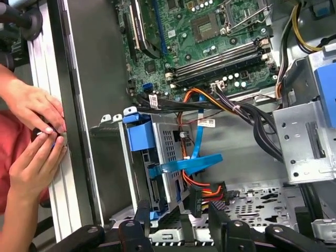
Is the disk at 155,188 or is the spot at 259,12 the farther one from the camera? the spot at 259,12
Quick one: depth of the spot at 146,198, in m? about 0.228 m
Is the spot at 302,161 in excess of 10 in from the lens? nope
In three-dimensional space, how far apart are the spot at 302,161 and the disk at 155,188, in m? about 0.141 m
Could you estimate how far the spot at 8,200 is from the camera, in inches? about 19.6 in
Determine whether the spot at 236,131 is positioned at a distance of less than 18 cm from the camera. nope
